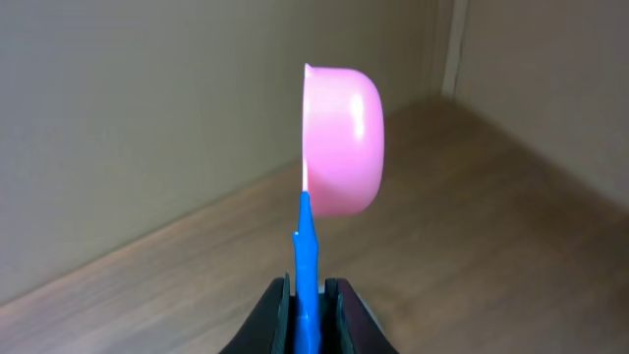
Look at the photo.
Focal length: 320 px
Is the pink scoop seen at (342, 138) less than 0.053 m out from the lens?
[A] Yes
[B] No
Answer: [B]
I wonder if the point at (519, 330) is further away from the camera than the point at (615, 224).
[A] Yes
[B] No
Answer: [B]
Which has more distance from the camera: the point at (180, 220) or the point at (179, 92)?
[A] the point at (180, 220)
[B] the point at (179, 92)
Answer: [A]
